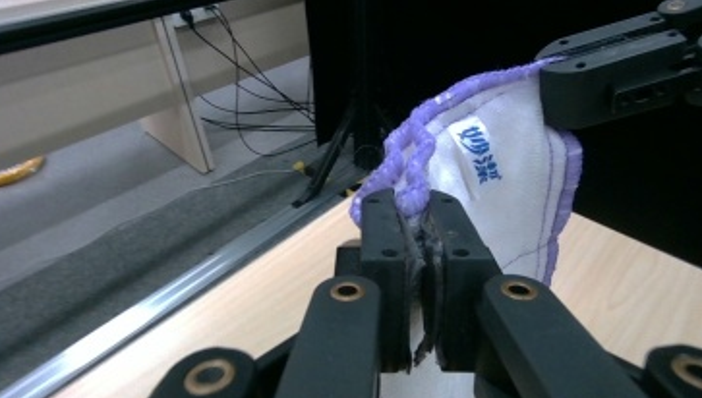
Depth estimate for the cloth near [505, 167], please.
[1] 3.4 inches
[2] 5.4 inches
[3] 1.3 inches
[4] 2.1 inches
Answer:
2
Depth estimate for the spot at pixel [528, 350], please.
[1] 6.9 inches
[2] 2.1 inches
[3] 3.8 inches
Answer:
2
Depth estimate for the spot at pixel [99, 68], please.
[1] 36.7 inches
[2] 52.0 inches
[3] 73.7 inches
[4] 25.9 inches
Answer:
2
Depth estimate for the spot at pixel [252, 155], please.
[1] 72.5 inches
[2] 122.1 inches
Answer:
1
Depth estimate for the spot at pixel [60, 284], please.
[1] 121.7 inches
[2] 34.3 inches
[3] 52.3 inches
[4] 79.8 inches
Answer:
3
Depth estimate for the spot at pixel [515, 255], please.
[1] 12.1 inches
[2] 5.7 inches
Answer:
2
